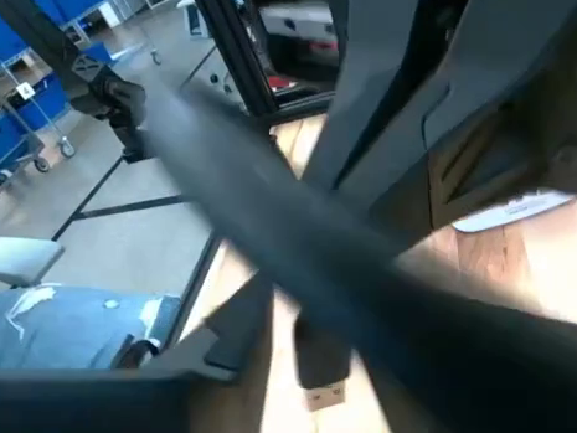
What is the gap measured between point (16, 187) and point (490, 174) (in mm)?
3895

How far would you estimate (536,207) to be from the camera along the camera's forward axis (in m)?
0.306

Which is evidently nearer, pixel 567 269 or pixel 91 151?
pixel 567 269

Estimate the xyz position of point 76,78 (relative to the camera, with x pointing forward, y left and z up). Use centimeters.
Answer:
(58.3, 31.8, 20.6)

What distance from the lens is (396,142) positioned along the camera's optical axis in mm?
85

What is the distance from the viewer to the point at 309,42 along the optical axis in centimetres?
15.6

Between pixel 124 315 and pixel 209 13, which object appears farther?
pixel 124 315

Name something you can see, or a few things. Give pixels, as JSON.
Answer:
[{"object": "plug", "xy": [323, 387]}]

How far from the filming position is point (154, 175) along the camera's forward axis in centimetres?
237.6

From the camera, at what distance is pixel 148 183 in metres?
2.341

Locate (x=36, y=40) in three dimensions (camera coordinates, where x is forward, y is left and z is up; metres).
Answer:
(0.544, 0.355, 0.248)

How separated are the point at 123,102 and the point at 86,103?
56 millimetres

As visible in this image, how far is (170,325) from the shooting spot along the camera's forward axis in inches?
14.28

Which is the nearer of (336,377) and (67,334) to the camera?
(336,377)

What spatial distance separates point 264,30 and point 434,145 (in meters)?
0.105

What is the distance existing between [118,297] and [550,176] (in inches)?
26.30

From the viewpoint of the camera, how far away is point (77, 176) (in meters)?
2.857

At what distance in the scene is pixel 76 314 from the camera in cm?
62.4
